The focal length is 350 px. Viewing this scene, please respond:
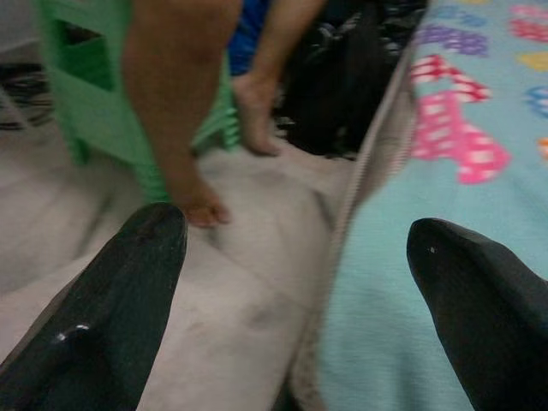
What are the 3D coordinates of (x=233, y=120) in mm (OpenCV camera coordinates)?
(-119, -222, 929)

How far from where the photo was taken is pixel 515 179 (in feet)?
1.01

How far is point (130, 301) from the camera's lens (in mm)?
65

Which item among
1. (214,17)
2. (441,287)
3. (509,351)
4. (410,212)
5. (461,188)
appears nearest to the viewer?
(509,351)

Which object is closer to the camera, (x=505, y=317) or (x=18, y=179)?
(x=505, y=317)

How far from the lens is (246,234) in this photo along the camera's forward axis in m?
0.81

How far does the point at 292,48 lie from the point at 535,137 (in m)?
0.60

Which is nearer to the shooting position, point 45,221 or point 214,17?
point 214,17

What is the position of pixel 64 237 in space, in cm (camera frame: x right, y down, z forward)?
(-48.3, 7.6, 78.9)

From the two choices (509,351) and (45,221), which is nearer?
(509,351)

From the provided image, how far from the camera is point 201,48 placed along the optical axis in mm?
463

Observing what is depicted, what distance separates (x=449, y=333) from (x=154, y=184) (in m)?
0.78

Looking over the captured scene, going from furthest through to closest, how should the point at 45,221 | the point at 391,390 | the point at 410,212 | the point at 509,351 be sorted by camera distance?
the point at 45,221 > the point at 410,212 > the point at 391,390 > the point at 509,351

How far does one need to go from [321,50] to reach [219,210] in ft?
1.68

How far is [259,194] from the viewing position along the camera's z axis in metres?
0.89

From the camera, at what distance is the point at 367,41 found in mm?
828

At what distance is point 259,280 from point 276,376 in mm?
197

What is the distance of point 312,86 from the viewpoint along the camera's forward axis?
0.95 metres

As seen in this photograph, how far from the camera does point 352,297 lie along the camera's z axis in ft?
0.71

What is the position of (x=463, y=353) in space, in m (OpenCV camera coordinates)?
(0.040, 0.033, 0.076)

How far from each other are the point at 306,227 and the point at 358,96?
1.161 feet

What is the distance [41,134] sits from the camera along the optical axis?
3.245 ft

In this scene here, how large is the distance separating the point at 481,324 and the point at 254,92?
863 mm
